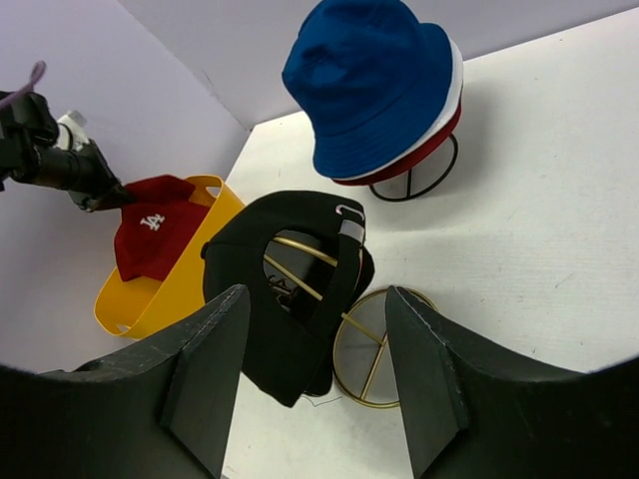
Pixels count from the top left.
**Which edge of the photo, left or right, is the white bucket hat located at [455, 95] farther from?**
Left

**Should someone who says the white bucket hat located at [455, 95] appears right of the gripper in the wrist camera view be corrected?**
No

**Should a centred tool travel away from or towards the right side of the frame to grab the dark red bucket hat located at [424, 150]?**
Towards

